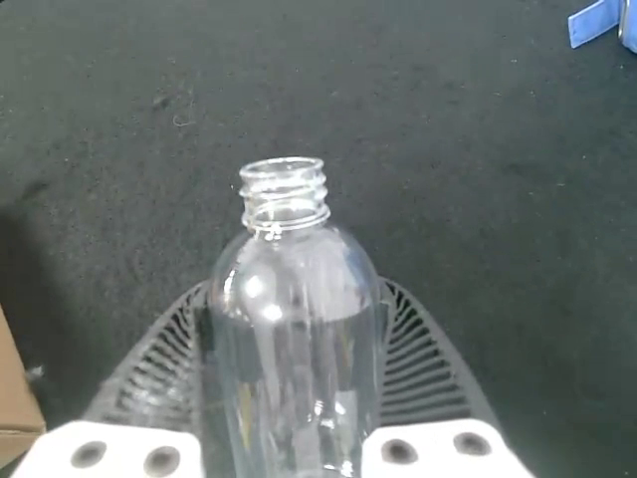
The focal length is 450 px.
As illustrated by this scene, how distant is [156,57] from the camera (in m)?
0.312

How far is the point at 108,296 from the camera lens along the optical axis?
0.791 ft

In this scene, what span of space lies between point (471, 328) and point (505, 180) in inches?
3.11

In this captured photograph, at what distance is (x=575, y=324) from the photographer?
19.7 cm

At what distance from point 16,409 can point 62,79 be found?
0.227 metres

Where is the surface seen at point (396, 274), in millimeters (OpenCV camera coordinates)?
(41, 19, 221)

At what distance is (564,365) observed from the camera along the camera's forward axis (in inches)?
7.55

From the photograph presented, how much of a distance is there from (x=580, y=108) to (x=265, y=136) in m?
0.172

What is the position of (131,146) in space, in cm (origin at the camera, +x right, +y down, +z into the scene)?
(-11.3, -5.5, 28.3)

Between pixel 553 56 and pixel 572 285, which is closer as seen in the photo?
pixel 572 285

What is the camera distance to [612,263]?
0.671 ft

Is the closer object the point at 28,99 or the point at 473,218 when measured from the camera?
the point at 473,218

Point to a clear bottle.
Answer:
[284,190]

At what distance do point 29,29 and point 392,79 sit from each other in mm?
290

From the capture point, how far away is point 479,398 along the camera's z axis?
0.089 m

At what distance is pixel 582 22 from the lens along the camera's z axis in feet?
0.821

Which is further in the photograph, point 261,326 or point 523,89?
point 523,89

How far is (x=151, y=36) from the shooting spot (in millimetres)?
322
